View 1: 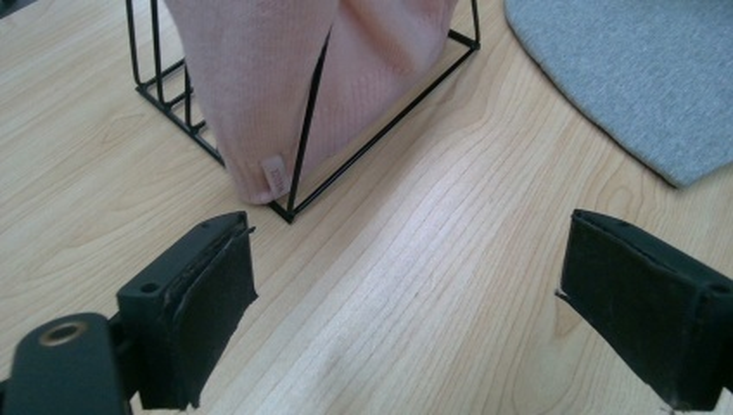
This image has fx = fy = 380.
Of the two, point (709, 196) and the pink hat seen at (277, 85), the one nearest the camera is the pink hat seen at (277, 85).
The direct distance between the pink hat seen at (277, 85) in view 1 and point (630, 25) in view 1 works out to 0.288 metres.
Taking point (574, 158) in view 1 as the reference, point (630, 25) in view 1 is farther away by 0.056 metres.
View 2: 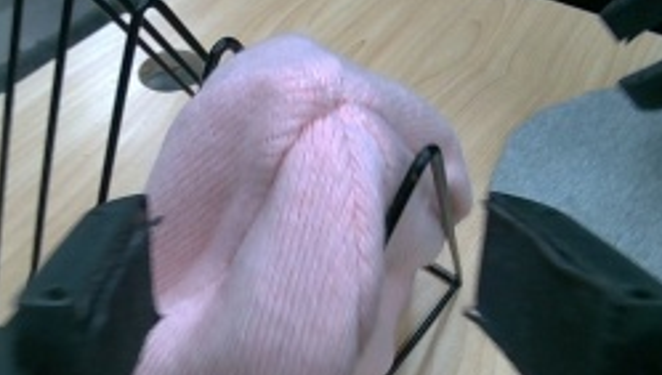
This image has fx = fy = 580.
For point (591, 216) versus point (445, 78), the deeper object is point (445, 78).
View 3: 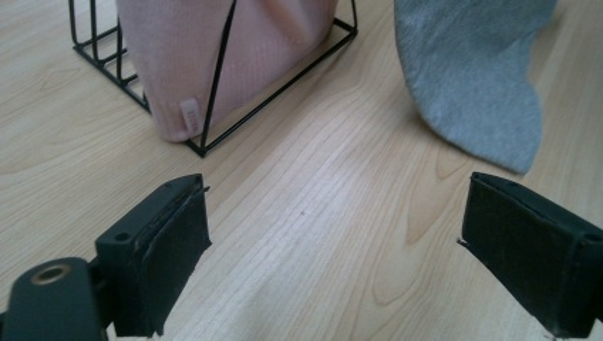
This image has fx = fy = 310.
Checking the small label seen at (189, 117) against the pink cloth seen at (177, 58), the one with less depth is the pink cloth.
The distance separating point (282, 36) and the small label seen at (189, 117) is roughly 0.087 metres.
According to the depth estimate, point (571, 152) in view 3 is 0.235 metres from the camera.
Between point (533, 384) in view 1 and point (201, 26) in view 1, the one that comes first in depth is point (201, 26) in view 1.
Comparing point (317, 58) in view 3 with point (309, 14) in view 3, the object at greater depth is point (317, 58) in view 3.
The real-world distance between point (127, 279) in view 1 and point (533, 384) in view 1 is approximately 0.207 metres.
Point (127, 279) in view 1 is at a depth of 0.197 metres.
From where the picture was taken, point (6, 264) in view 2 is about 0.304 metres away.
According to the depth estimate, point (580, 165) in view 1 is 0.223 metres from the camera.
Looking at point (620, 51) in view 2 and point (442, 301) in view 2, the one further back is point (620, 51) in view 2.
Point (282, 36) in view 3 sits 0.219 metres from the camera.
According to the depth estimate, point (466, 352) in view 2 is 0.292 metres from the camera.
